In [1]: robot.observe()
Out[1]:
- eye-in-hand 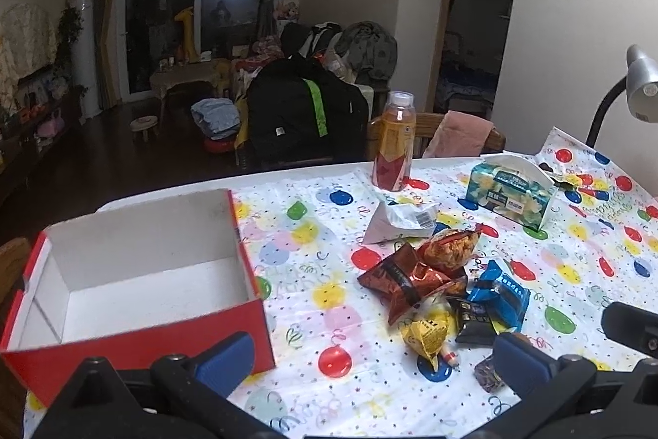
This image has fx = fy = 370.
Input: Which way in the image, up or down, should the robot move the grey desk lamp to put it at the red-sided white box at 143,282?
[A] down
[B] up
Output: [A] down
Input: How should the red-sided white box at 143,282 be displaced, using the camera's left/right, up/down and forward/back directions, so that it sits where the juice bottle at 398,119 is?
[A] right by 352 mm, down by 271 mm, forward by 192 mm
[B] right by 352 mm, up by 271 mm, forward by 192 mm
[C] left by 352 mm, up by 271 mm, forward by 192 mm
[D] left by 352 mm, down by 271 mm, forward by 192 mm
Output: [B] right by 352 mm, up by 271 mm, forward by 192 mm
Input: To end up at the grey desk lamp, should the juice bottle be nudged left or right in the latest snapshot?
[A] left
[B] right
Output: [B] right
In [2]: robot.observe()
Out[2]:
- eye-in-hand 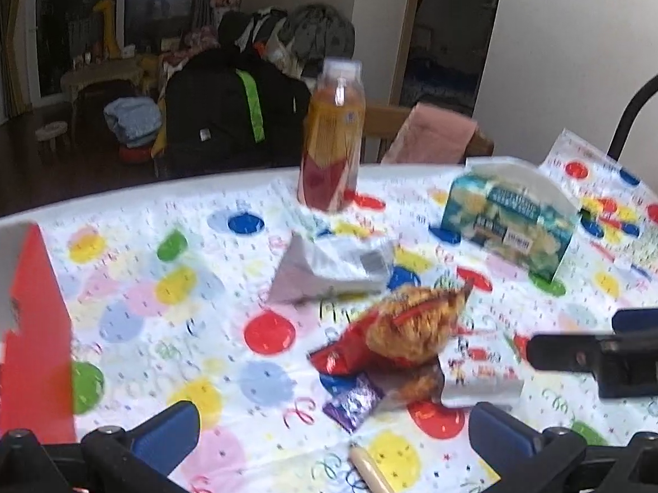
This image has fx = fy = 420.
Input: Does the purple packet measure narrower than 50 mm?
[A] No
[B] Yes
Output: [B] Yes
